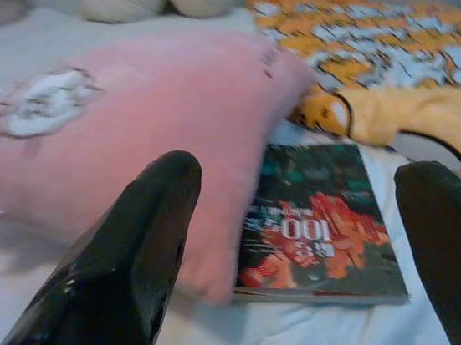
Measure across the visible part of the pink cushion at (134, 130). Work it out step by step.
Actual size ≈ 21.4 cm
Edge pixels: (19, 86), (256, 177)
Size in pixels = √((256 - 19)² + (177 - 86)²) = 254 px
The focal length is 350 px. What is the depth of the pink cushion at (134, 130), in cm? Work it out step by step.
Distance = focal length · actual size / size in pixels = 350 · 21.4 / 254 = 29.5 cm
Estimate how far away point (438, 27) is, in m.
0.931
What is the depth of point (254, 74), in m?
0.359
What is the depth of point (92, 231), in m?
0.065
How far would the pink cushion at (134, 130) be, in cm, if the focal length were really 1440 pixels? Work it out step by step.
Distance = focal length · actual size / size in pixels = 1440 · 21.4 / 254 = 121.3 cm
